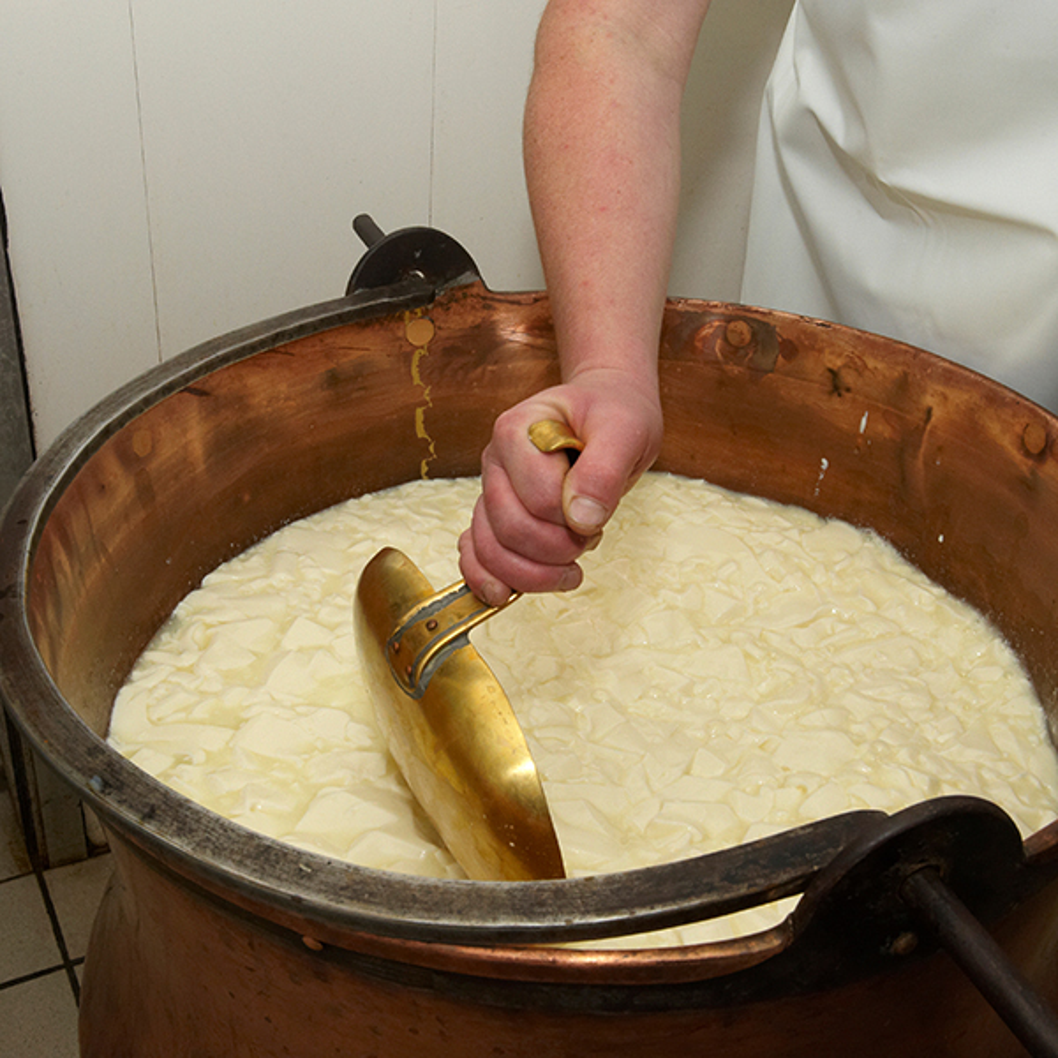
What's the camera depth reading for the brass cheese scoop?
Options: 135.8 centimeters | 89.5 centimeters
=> 89.5 centimeters
